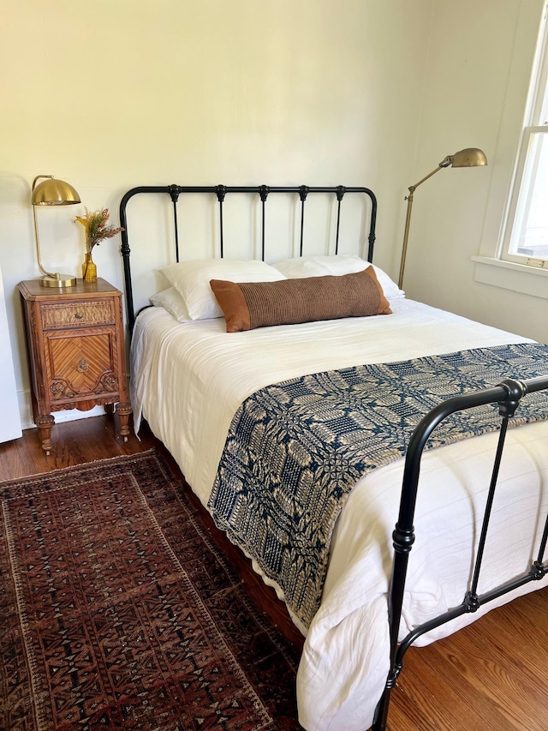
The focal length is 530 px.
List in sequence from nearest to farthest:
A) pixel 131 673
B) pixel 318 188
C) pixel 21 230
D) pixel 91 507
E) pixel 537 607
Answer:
pixel 131 673, pixel 537 607, pixel 91 507, pixel 21 230, pixel 318 188

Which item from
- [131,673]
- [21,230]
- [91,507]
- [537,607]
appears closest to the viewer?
[131,673]

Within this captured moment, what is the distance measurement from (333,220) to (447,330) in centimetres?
120

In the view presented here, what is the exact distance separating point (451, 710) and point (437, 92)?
3153 millimetres

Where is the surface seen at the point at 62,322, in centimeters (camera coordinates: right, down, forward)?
(-91, -18, 230)

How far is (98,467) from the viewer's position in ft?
7.82

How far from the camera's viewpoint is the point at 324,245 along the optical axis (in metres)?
3.29

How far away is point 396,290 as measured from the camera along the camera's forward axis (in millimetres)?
2990

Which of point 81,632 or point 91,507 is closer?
point 81,632

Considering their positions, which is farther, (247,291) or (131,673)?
(247,291)

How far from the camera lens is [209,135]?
2.76 m

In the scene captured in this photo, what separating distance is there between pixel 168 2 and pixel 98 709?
280 centimetres

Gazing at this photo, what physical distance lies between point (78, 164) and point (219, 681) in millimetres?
2235

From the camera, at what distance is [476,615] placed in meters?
1.39

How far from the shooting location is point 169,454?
2.50 meters

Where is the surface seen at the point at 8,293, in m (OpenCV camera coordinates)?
(-1.26, -0.34, 2.54)

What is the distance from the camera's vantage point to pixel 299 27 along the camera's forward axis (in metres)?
2.82

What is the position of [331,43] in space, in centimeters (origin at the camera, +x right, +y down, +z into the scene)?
(32, -177, 293)

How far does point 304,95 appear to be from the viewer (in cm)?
295

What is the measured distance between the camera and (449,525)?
122cm

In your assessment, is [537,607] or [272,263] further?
[272,263]

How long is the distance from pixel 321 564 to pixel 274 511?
0.26 meters

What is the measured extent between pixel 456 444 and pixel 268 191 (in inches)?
80.4
